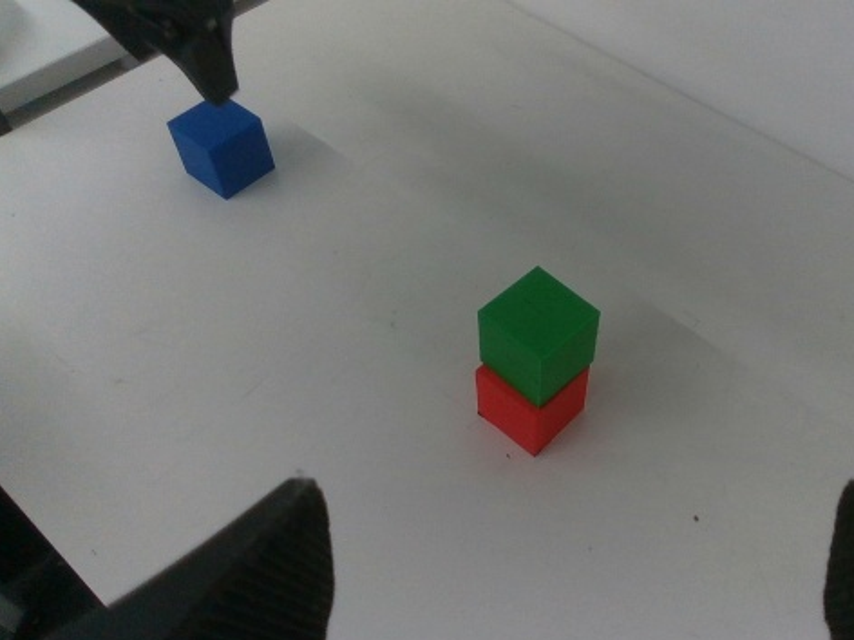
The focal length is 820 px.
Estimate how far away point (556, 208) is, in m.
0.66
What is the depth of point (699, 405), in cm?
54.6
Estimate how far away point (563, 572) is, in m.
0.47
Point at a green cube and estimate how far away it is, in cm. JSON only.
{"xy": [538, 322], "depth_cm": 45.3}
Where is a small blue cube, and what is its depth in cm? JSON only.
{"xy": [219, 136], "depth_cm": 60.6}
